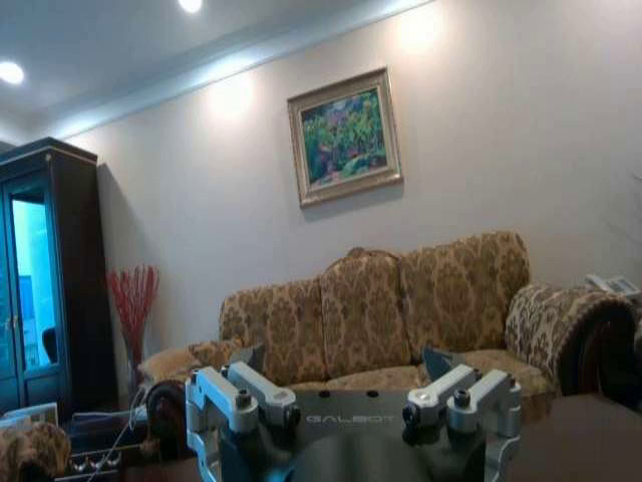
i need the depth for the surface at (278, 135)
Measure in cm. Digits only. 256.4
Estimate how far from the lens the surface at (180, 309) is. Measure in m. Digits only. 2.642
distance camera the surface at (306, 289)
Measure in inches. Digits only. 86.3
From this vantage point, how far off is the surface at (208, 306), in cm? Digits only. 259.1
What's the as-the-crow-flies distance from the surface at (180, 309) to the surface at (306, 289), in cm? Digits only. 115.3
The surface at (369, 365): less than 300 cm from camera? Yes.
